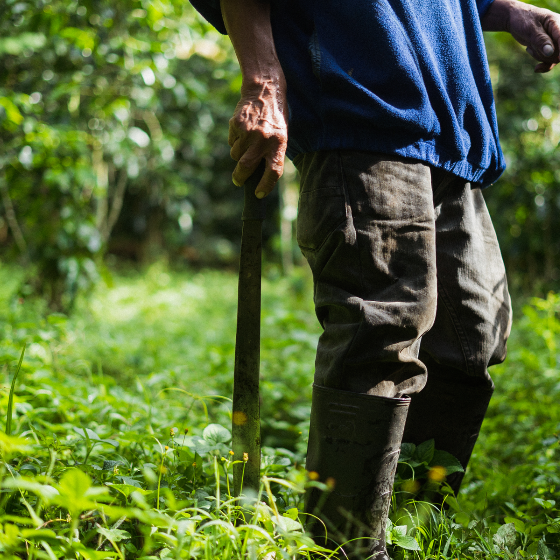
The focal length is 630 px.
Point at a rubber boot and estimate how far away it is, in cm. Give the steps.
Position in the image: (448, 414)
Edge pixels: (440, 500), (452, 369)
Span in pixels = √((452 − 440)² + (500 − 369)²) = 132 px
Physical span ≈ 22.9 cm
Depth = focal length × physical span / span in pixels = 630 × 22.9 / 132 = 109.3 cm
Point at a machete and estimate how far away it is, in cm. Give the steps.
Position in the image: (249, 346)
Edge pixels: (242, 490), (262, 161)
Span in pixels = √((262 − 242)² + (490 − 161)²) = 330 px
Physical span ≈ 50.9 cm
Depth = focal length × physical span / span in pixels = 630 × 50.9 / 330 = 97.2 cm
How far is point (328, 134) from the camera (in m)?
0.949
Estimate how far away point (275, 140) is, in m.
0.940
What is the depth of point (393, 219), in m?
0.932
